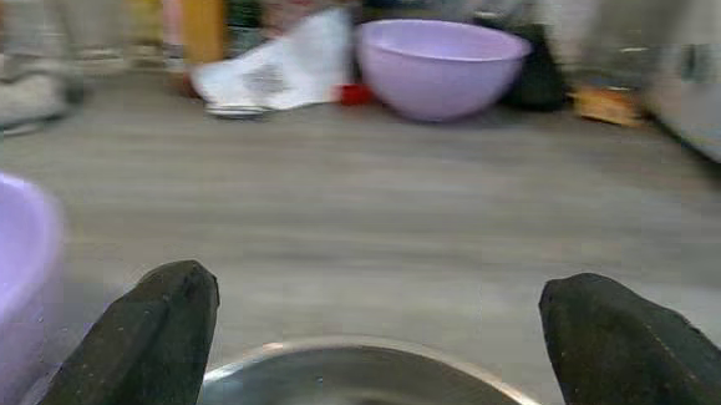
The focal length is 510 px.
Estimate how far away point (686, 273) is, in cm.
26.8
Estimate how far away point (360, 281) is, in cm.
25.0
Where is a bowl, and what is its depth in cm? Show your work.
Pixel: (437, 70)
Opposite edges: (362, 71), (518, 71)
Span in the image = 518 - 362 = 156 px
Physical span ~ 12.6 cm
Depth = focal length * physical span / span in the image = 510 * 12.6 / 156 = 41.2 cm
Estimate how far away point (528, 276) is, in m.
0.260
